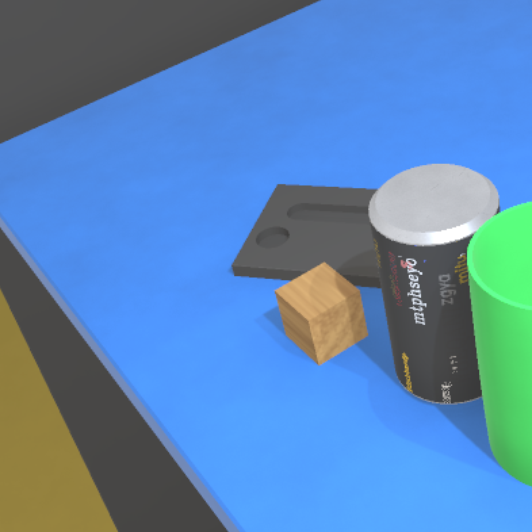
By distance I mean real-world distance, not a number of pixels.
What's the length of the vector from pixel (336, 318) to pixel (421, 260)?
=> 4.4 inches
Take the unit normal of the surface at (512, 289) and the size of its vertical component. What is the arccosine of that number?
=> 89 degrees
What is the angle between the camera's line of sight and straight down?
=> 52 degrees
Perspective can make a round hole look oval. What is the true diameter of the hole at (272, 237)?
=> 0.9 inches
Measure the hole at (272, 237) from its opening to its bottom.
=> 0.3 inches
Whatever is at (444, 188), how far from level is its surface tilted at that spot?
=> 0 degrees
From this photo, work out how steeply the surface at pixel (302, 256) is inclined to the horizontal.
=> 0 degrees
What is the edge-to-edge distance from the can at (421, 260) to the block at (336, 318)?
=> 1.0 inches
